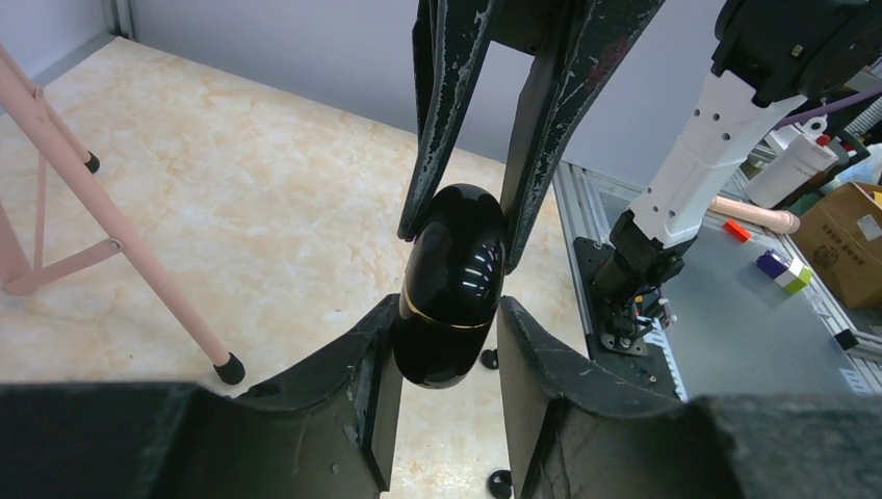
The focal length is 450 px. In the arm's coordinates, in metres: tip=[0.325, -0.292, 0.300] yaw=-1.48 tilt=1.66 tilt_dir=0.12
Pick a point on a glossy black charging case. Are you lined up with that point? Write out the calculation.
Glossy black charging case: at (452, 286)
Going straight down, the gripper lands at: (448, 307)
Offset right in the picture ≈ -0.010 m
Offset up in the picture ≈ -0.025 m, ignoring height (the point only appears above the landing spot because of the viewpoint)
Picture right, in the arm's axes = (cos(yaw), sin(yaw)) = (cos(-1.48), sin(-1.48)) = (0.091, -0.996)
Picture up, in the arm's axes = (-sin(yaw), cos(yaw)) = (0.996, 0.091)
Move = offset right × picture right + offset up × picture up = -0.010 × (0.091, -0.996) + (-0.025) × (0.996, 0.091) = (-0.026, 0.008) m
Goal = tip + move = (0.325, -0.292) + (-0.026, 0.008) = (0.299, -0.284) m
Distance to move = √((-0.026)² + 0.008²) = 0.027 m
Lined up (within 0.02 m)? 0.027 ≥ 0.02, so no
